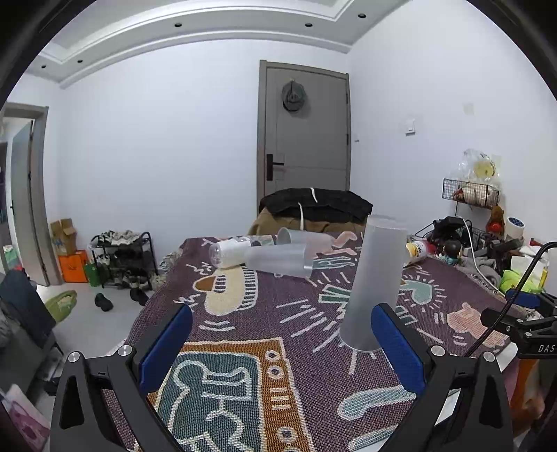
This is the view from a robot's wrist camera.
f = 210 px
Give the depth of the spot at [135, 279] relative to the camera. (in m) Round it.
1.61 m
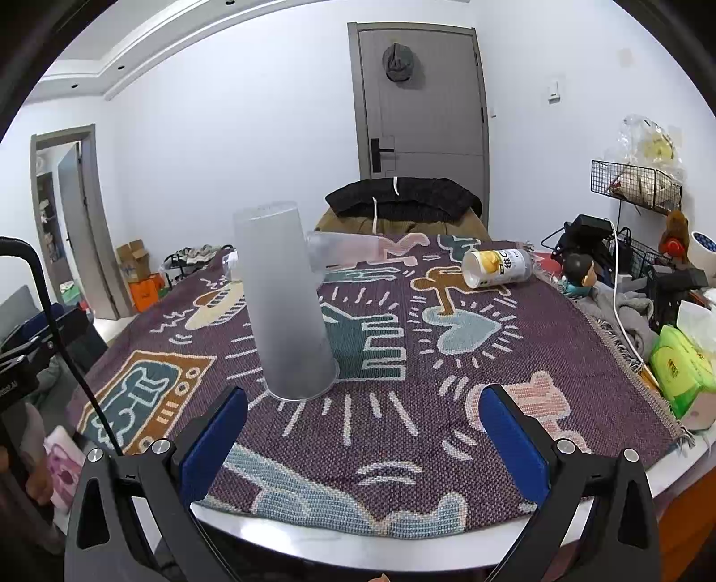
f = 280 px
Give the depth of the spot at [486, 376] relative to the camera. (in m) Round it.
0.27 m
